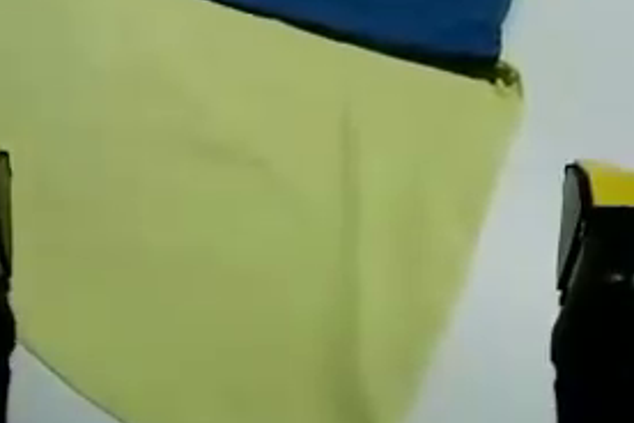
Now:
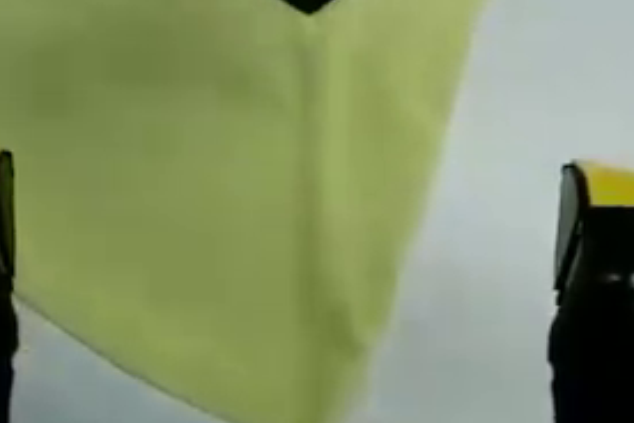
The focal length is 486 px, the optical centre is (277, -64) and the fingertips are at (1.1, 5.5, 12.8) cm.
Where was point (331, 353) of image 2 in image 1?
out of view
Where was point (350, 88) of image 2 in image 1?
[384, 210]
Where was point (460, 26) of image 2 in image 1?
[493, 157]
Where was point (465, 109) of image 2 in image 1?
[490, 232]
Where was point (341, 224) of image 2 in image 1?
[367, 328]
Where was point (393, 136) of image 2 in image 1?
[422, 258]
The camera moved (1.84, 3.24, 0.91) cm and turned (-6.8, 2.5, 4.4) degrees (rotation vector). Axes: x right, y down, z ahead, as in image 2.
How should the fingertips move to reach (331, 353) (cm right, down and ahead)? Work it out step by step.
Same point in image 1: out of view, so can't triangulate
Depth by eye ≈ 11.3 cm
Right of the camera ≈ 1.7 cm
Down from the camera ≈ 13.5 cm
From the fingertips = (right, down, depth) − fingertips = (1.7, 13.5, 11.3) − (1.1, 5.5, 12.8) = (0.6, 8.0, -1.5) cm
Is that point where the fingertips would close? no
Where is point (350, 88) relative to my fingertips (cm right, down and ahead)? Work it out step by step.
Same point in image 1: (384, 210)
Lens distortion: too large to triangulate
Depth by eye ≈ 19.1 cm
Right of the camera ≈ 3.0 cm
Down from the camera ≈ 6.2 cm
From the fingertips = (right, down, depth) − fingertips = (3.0, 6.2, 19.1) − (1.1, 5.5, 12.8) = (1.9, 0.7, 6.3) cm
Is that point where the fingertips would close? no
